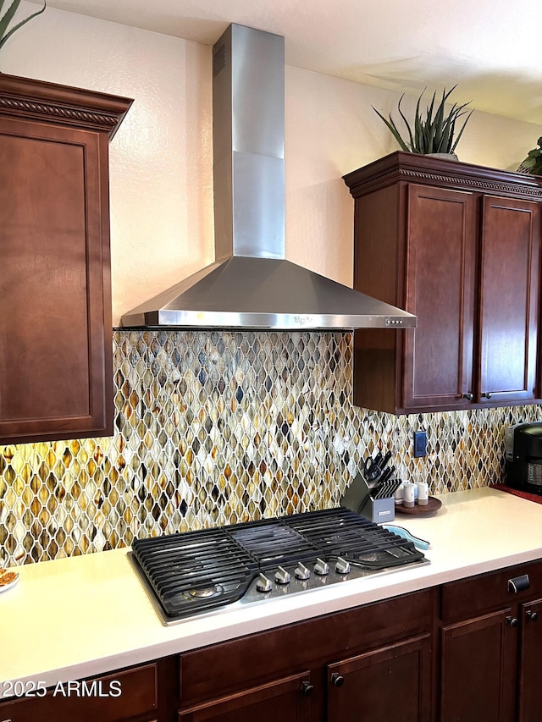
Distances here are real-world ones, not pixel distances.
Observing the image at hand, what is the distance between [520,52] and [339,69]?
71cm

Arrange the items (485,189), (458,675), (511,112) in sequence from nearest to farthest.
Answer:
(458,675)
(485,189)
(511,112)

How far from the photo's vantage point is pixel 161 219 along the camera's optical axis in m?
2.01

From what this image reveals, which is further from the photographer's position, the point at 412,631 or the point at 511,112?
the point at 511,112

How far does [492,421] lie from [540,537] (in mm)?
829

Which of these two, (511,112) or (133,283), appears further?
(511,112)

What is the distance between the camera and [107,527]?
195 cm

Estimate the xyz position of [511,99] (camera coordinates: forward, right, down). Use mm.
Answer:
(2568, 1130, -1227)

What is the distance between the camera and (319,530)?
2092 mm

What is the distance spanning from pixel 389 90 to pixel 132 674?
243cm

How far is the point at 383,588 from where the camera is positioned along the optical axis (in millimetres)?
1684

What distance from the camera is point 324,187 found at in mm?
2322

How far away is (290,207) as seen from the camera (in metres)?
2.25

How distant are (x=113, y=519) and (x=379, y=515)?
105cm

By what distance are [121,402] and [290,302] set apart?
0.72 metres

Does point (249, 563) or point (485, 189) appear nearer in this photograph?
point (249, 563)

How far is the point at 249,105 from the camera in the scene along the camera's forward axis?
6.48 ft

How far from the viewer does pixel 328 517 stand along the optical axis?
87.9 inches

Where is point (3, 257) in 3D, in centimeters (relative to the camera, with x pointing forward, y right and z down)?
(148, -72, -28)

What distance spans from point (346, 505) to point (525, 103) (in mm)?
2073

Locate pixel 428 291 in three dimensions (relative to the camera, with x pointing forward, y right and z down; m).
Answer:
(2.17, 0.62, -0.27)

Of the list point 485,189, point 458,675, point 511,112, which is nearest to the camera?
point 458,675

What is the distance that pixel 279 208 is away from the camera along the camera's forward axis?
2035 millimetres
